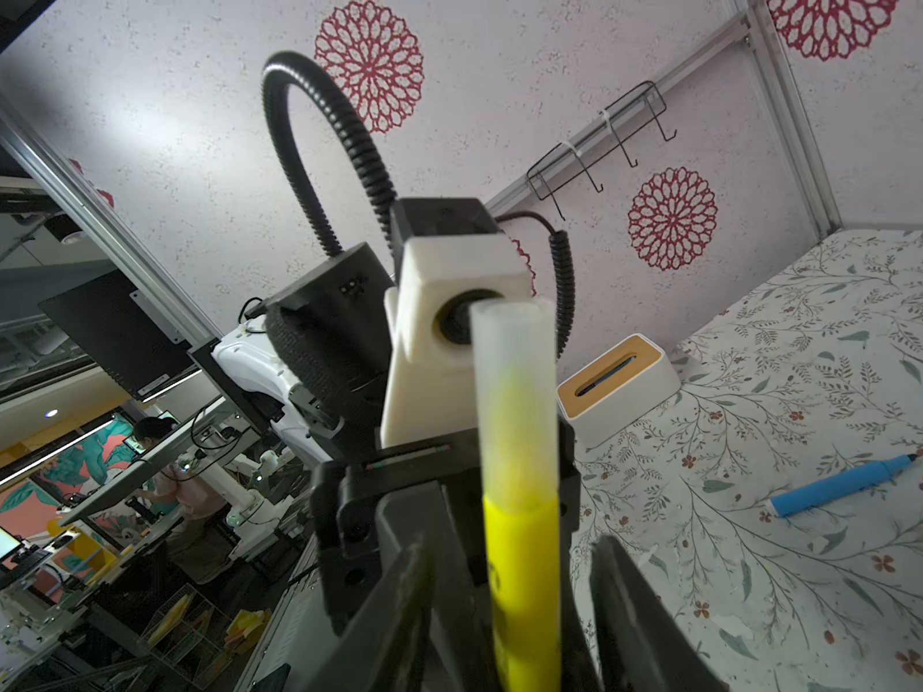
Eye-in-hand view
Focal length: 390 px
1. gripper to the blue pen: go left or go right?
Right.
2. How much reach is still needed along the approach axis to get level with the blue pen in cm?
About 18.5 cm.
